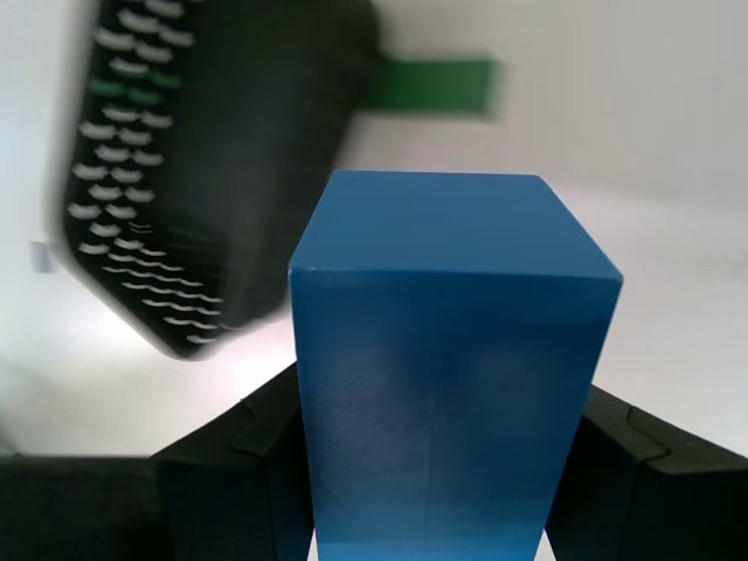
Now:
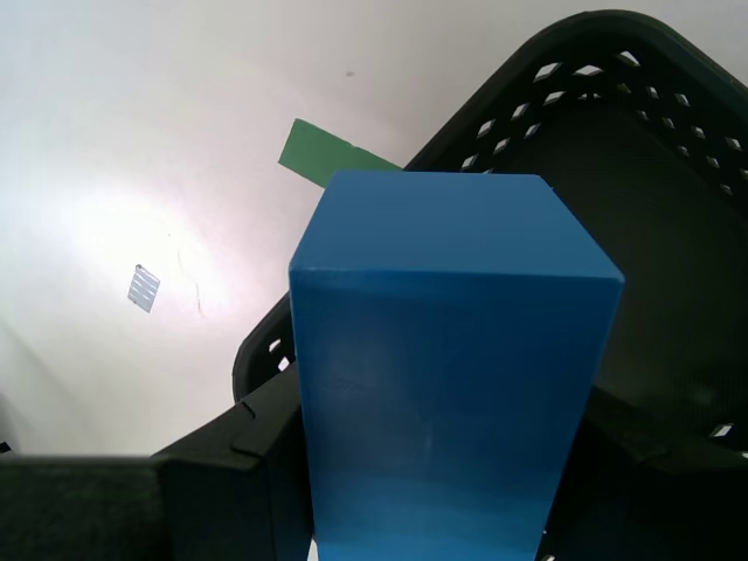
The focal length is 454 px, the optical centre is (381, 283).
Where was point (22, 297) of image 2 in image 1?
out of view
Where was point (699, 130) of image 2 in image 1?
out of view
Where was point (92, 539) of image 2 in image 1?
on the gripper
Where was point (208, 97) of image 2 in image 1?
[50, 92]
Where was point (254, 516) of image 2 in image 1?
on the gripper
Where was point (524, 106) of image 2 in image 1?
out of view
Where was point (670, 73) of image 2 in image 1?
out of view
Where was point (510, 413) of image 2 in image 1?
on the gripper
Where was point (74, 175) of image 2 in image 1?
out of view
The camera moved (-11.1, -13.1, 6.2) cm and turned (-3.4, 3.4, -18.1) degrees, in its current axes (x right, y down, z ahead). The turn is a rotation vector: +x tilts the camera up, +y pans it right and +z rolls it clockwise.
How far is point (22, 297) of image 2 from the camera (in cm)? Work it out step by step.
In image 1: out of view, so can't triangulate
Estimated depth: about 34.0 cm
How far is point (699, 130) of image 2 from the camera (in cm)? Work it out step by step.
In image 1: out of view, so can't triangulate
Estimated depth: about 12.7 cm
